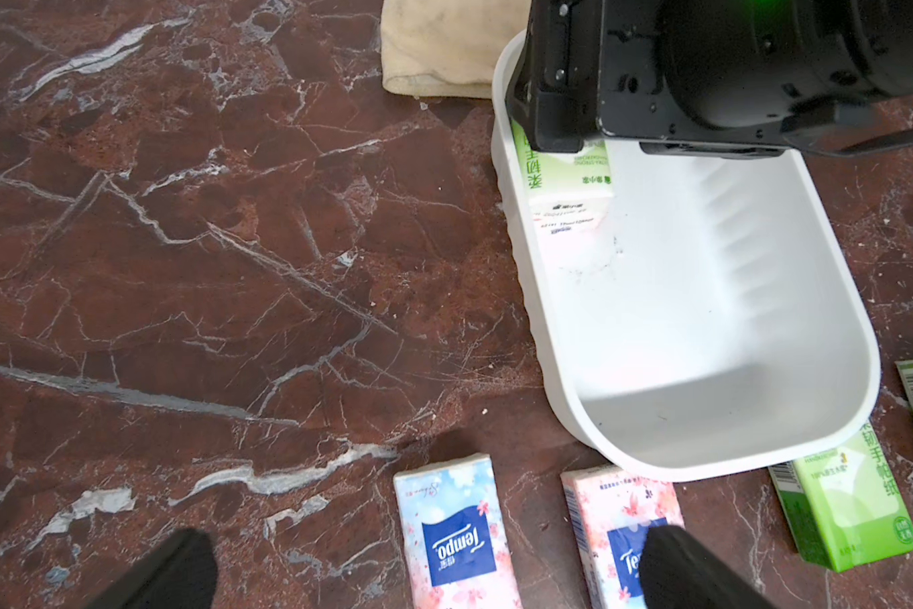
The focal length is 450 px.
how far do the fingers have to go forward to get to the green packet @ (837, 488)
Round it. Use a full sentence. Answer: The forward offset of the green packet @ (837, 488) from the gripper's fingertips along the gripper's pointing direction is 11 cm.
how far do the fingers have to go forward to get to the white storage box @ (703, 332)
Round it. Use a full sentence. Answer: The forward offset of the white storage box @ (703, 332) from the gripper's fingertips along the gripper's pointing direction is 18 cm.
Does the green packet @ (837, 488) lie on the left-hand or right-hand side of the gripper? Use a full sentence. Answer: Relative to my fingers, the green packet @ (837, 488) is on my right.
left/right distance from the fingertips to the white storage box @ (703, 332)
Round it. Use a full sentence. Answer: The horizontal offset in the image from the tool tip to the white storage box @ (703, 332) is 18 cm to the right.
